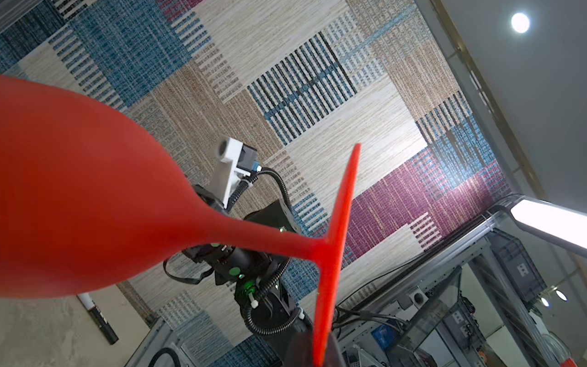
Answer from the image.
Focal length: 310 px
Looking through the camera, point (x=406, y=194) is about 76.7 centimetres away.
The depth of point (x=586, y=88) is 157.6 centimetres.
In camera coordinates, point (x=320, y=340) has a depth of 8.2 centimetres.
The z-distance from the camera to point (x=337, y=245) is 8.6 centimetres.
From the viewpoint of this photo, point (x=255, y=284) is 45.0 centimetres away.
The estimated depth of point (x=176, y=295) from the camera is 82.4 centimetres.
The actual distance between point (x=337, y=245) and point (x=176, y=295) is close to 83.9 centimetres.
